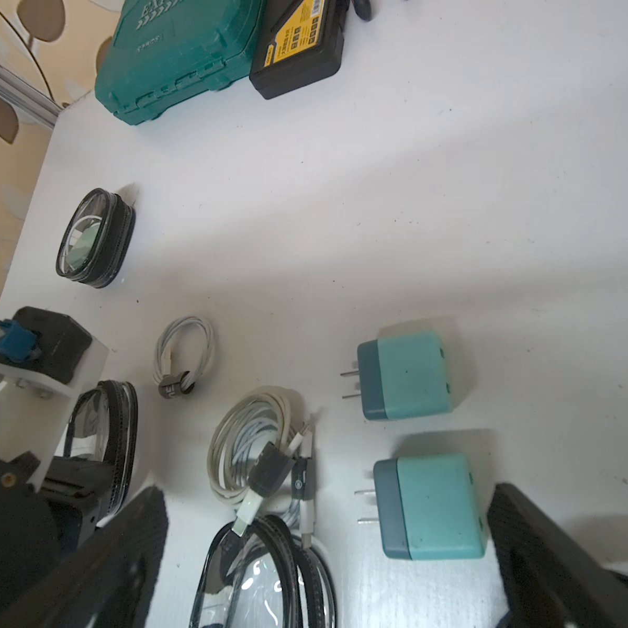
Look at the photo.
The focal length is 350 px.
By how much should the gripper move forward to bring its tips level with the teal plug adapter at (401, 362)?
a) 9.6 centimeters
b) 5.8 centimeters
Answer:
a)
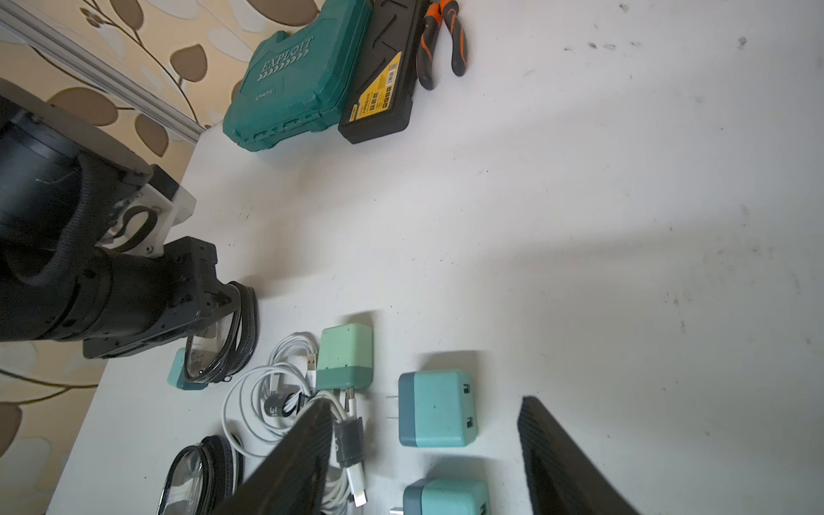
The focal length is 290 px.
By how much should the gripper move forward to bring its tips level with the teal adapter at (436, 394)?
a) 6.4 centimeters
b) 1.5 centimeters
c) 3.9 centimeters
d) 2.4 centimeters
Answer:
a)
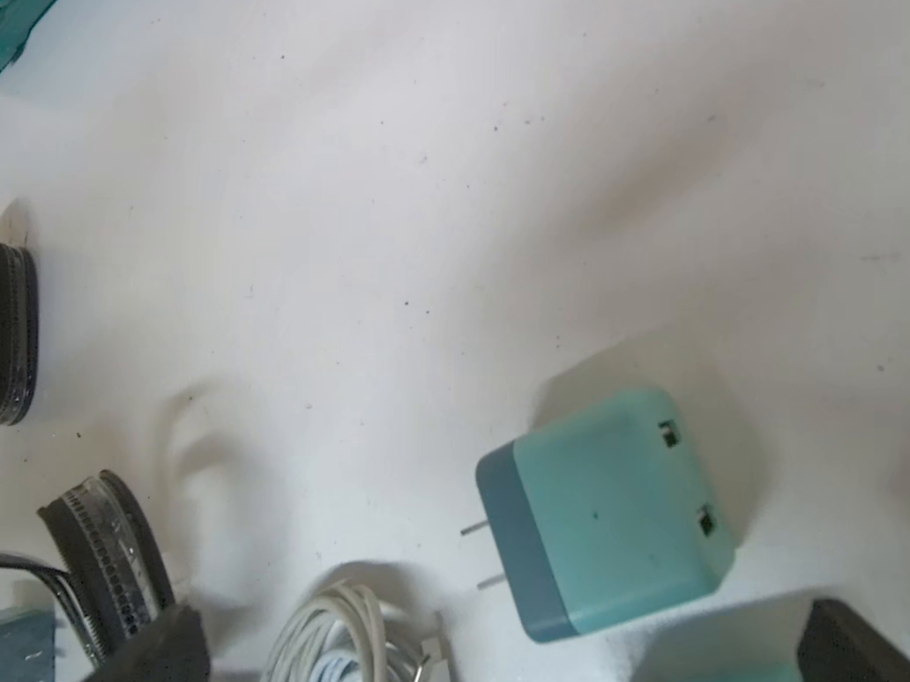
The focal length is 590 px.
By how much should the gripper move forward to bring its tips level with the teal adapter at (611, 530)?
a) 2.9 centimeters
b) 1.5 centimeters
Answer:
a)
